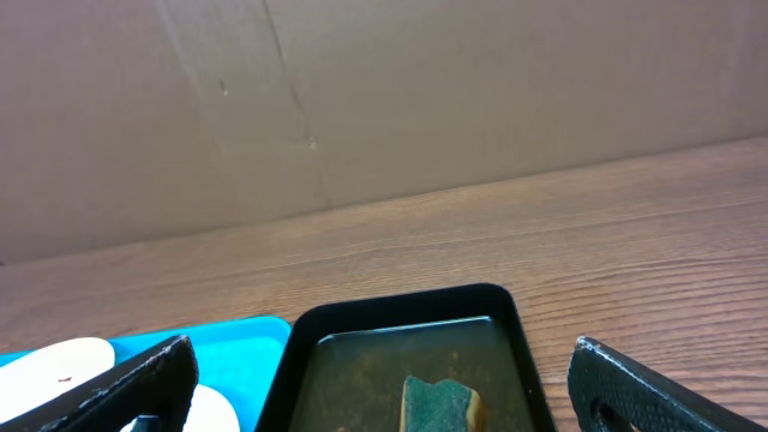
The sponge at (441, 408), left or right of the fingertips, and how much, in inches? 1.5in right
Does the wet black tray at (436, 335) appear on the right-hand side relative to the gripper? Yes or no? yes
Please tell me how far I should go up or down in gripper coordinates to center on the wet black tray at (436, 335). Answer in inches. 6.6in down
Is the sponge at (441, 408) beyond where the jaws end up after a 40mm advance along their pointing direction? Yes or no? yes
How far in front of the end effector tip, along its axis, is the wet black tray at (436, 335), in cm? 19.6cm
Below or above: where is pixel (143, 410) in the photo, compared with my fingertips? below
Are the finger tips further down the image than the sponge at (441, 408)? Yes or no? no
